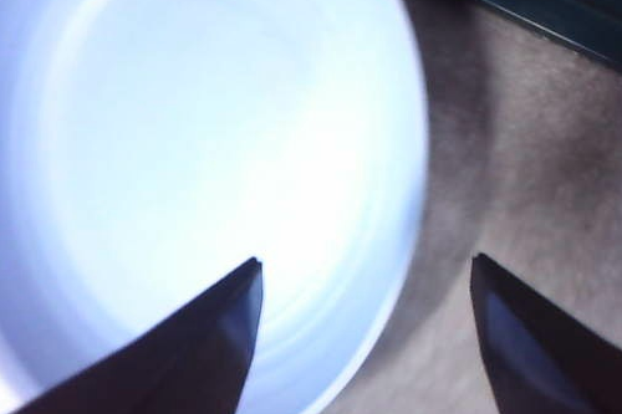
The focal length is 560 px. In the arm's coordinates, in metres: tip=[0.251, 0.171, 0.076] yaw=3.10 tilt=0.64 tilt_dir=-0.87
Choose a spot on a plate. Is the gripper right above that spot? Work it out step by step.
Plate: at (194, 97)
Going straight down, the gripper lands at: (445, 250)
Gap right in the picture ≈ -0.094 m
Gap up in the picture ≈ 0.051 m
Picture right, in the arm's axes = (cos(yaw), sin(yaw)) = (cos(3.10), sin(3.10)) = (-0.999, 0.042)
Picture up, in the arm's axes = (-sin(yaw), cos(yaw)) = (-0.042, -0.999)
Move = gap right * picture right + gap up * picture up = -0.094 * (-0.999, 0.042) + 0.051 * (-0.042, -0.999) = (0.092, -0.055) m
New position = tip + move = (0.251, 0.171) + (0.092, -0.055) = (0.343, 0.116) m
Distance to move = sqrt(0.092^2 + (-0.055)^2) = 0.107 m
Lined up (within 0.02 m)? 0.107 >= 0.02, so no
